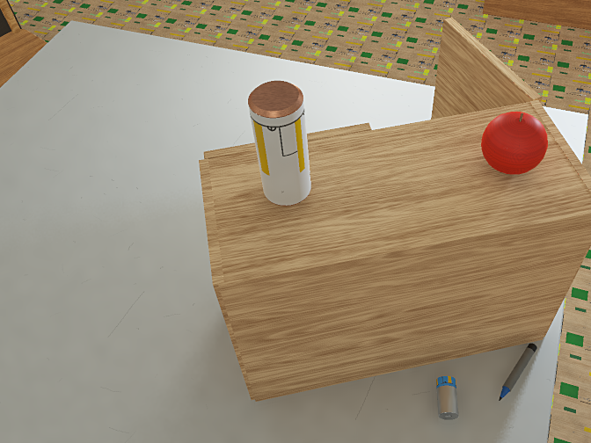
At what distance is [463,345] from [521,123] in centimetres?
33.0

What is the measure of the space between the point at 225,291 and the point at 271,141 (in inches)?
6.16

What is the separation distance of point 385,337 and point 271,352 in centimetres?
14.4

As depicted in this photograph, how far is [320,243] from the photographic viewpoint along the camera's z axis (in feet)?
2.051

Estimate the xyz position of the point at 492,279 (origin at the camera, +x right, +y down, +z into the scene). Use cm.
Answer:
(22.7, 6.7, 68.9)

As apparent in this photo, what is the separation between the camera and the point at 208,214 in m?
0.662

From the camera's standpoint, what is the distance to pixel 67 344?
902 mm

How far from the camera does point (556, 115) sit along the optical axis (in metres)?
1.132

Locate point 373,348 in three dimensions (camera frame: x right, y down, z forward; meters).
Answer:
(0.099, 0.162, 0.767)

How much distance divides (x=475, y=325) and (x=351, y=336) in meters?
0.169

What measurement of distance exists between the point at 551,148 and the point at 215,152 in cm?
39.3

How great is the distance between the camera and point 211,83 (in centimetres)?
126.9

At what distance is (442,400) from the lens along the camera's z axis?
30.63 inches

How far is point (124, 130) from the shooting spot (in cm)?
119.6

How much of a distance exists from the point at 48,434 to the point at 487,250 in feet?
2.025

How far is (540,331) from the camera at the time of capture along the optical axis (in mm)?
824

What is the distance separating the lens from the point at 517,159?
2.048 feet

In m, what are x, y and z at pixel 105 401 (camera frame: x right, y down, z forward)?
(-0.260, 0.247, 0.842)
